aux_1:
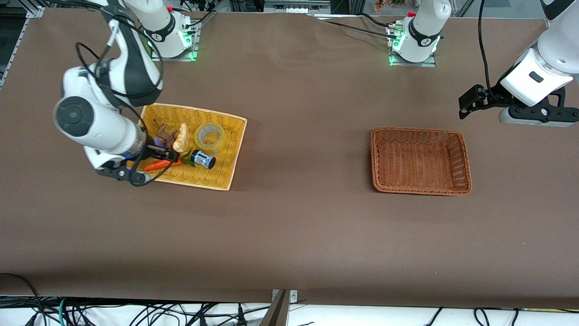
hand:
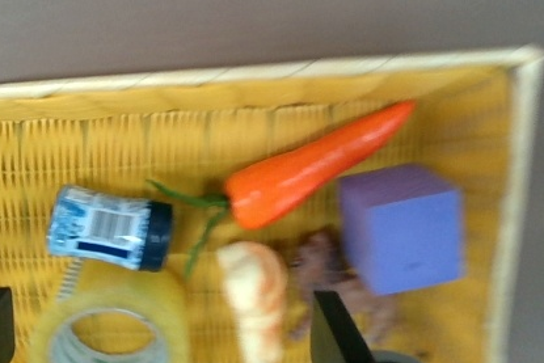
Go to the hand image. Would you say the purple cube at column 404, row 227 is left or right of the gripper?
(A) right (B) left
A
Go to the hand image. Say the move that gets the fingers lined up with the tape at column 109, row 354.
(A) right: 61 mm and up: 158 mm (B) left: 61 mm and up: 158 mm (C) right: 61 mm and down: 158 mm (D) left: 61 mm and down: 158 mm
D
